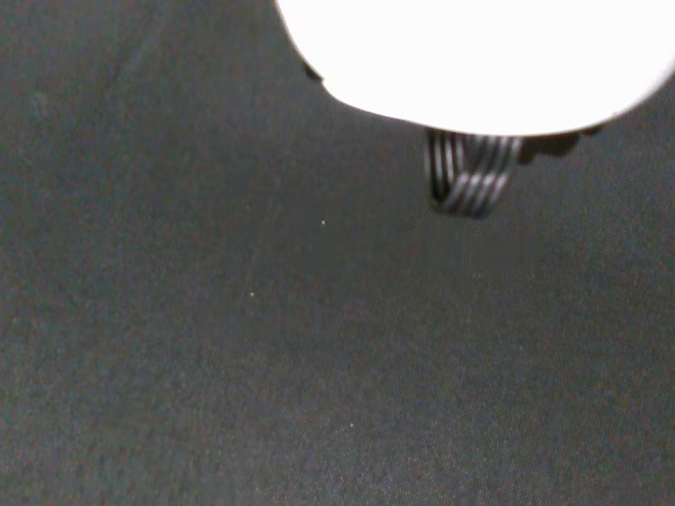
Using depth, how far is the spot at (265, 353) from the spot at (76, 420), in centimetres? Answer: 5.7
what is distance between the spot at (230, 370) and the spot at (165, 458)
Report lengths in centimetres. Answer: 2.9
How far from the camera would you say the spot at (165, 458) is, in centimetres? Answer: 17.8
In this picture, how far from the camera is the spot at (286, 235), in centimetres? Answer: 18.5
